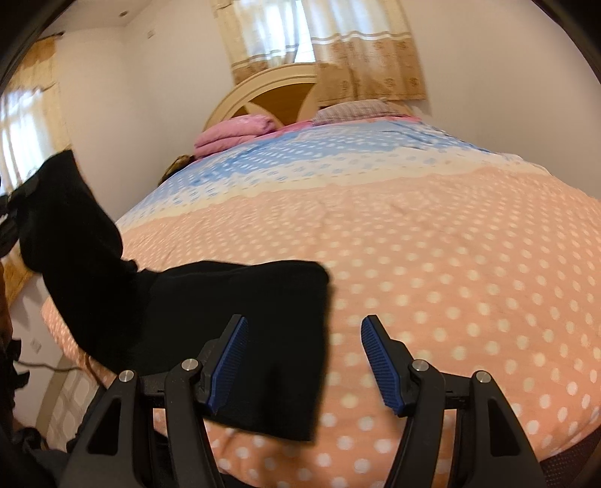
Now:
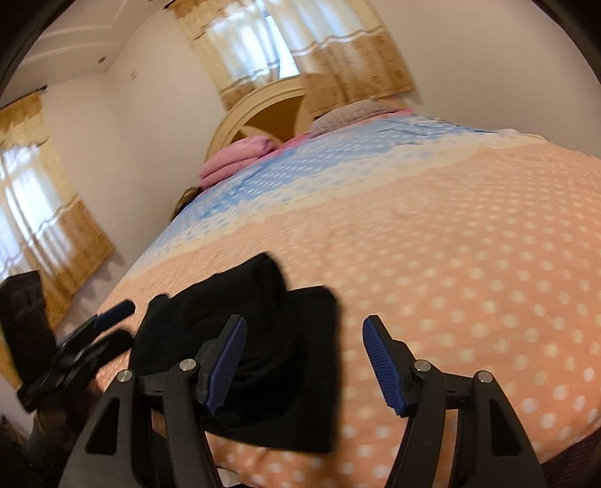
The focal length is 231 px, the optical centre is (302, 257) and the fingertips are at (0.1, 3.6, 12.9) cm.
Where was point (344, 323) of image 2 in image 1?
[333, 304]
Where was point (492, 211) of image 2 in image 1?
[493, 222]
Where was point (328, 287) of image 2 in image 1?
[320, 266]
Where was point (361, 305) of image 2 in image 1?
[353, 288]
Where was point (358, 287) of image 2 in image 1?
[351, 270]
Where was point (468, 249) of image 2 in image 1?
[467, 252]
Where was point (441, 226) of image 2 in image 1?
[442, 227]
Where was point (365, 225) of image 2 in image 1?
[363, 213]
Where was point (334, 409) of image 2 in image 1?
[317, 395]
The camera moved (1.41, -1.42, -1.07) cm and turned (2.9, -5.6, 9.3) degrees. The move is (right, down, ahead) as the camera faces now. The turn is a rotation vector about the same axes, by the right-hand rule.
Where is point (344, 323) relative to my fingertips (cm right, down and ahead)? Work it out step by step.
Match in image 1: (333, 304)
Lens distortion: small
Without the rotation = (333, 304) rotated by (-2.9, 5.6, -9.3) degrees = (365, 310)
Disparity in x = 365 − 344 = 21 px
Pixels from centre = 365 − 302 = 63 px
Depth = (focal length × move right − pixels from centre × move ahead) / disparity = (231 × 1.41 − 63 × (-1.07)) / 21 = (325.71 − (-67.41)) / 21 = 393.12 / 21 = 18.7 cm
Right of the camera ≈ 3.5 cm
Down from the camera ≈ 5.5 cm
From the fingertips = (right, down, depth) − fingertips = (3.5, 5.5, 18.7) − (0.1, 3.6, 12.9) = (3.4, 1.9, 5.8) cm
Would the fingertips close on that exact spot? no
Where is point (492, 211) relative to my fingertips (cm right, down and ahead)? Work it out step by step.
Match in image 1: (493, 222)
Lens distortion: large, but it mostly cancels out here
Without the rotation = (493, 222) rotated by (-2.9, 5.6, -9.3) degrees = (524, 197)
Disparity in x = 524 − 492 = 32 px
Pixels from centre = 524 − 302 = 222 px
Depth = (focal length × move right − pixels from centre × move ahead) / disparity = (231 × 1.41 − 222 × (-1.07)) / 32 = (325.71 − (-237.54)) / 32 = 563.25 / 32 = 17.6 cm
Right of the camera ≈ 19.8 cm
Down from the camera ≈ -4.8 cm
From the fingertips = (right, down, depth) − fingertips = (19.8, -4.8, 17.6) − (0.1, 3.6, 12.9) = (19.7, -8.4, 4.7) cm
Would the fingertips close on that exact spot? no
